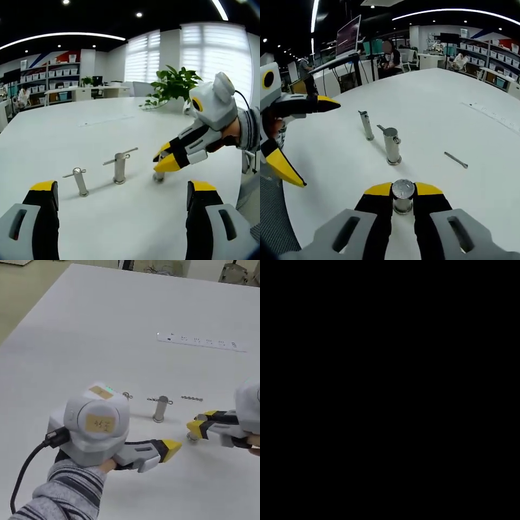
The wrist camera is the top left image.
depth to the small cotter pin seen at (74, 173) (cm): 14.9
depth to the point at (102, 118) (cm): 56.6
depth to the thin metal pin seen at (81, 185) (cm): 16.1
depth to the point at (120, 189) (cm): 20.0
